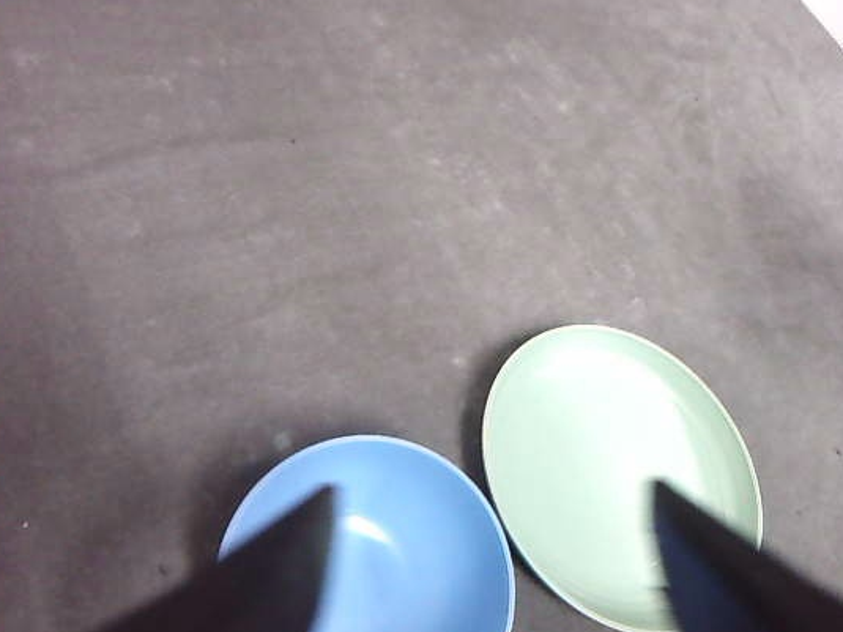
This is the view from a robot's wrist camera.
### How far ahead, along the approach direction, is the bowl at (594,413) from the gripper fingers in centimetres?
About 32.6 centimeters.

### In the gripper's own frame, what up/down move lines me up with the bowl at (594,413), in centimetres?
15.2 centimeters down.

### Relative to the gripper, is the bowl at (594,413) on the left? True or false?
False.

